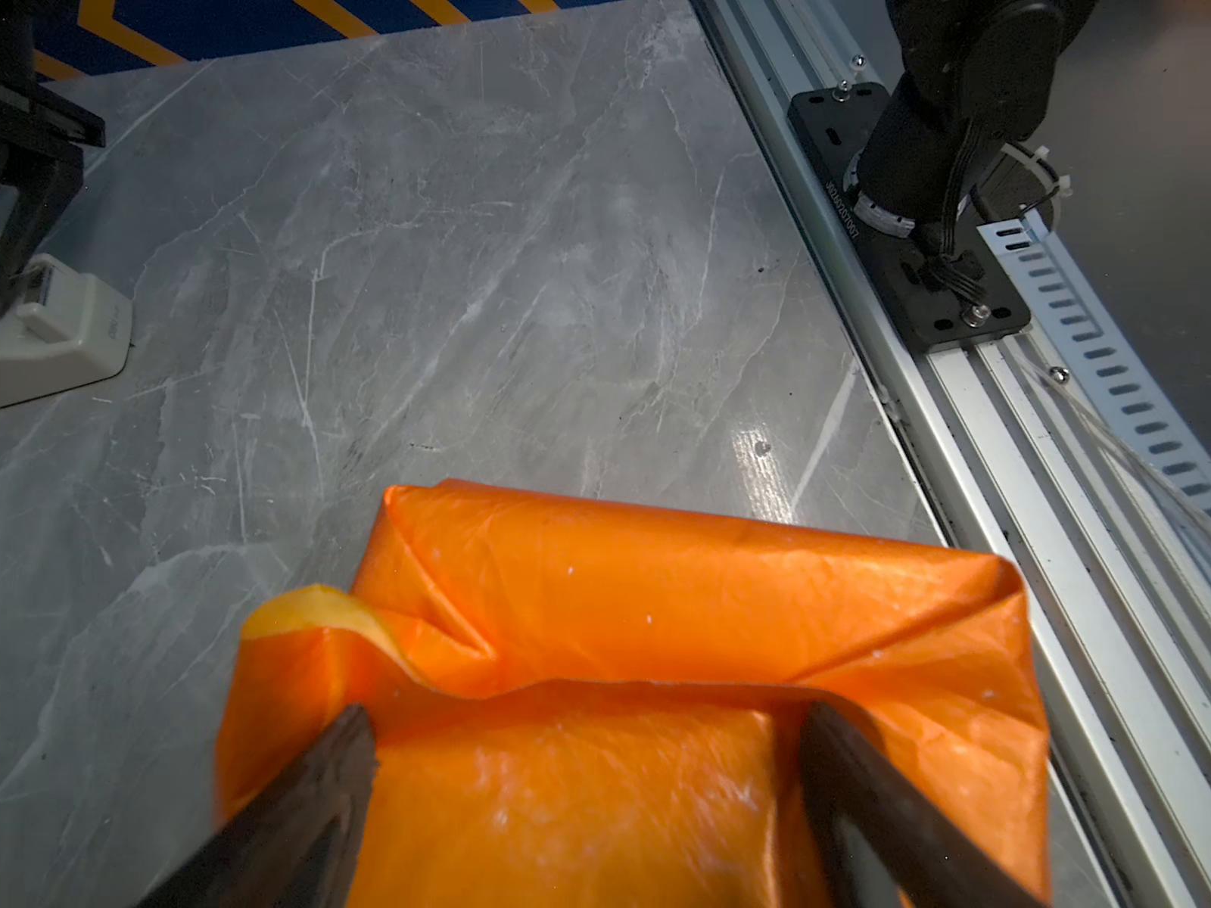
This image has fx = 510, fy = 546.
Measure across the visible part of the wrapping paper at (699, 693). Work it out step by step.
Real span ≈ 14.5 cm
Edges: (230, 693), (1038, 693)
Apparent span = 1038 - 230 = 808 px
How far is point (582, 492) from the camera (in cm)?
25.1
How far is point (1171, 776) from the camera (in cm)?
20.4
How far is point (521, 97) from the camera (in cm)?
36.7
